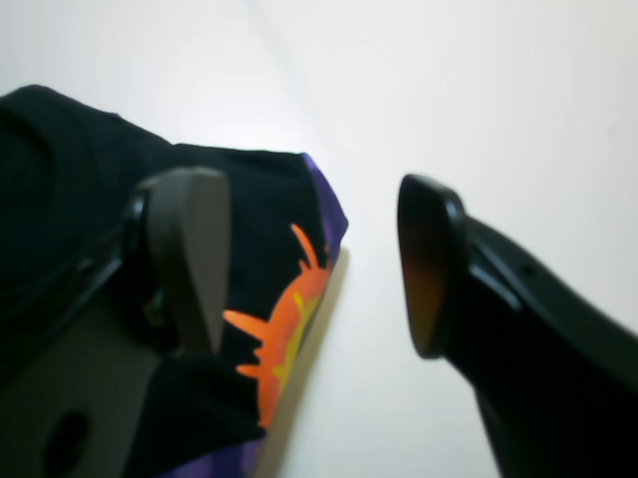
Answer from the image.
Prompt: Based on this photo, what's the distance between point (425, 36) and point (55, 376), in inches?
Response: 14.0 inches.

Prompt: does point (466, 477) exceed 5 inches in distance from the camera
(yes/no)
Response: Yes.

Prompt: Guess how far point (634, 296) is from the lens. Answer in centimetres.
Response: 25.2 centimetres.

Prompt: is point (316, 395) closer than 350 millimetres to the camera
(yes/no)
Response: Yes.

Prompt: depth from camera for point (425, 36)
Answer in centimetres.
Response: 34.3 centimetres.

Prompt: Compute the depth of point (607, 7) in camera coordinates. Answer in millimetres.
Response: 386 millimetres.

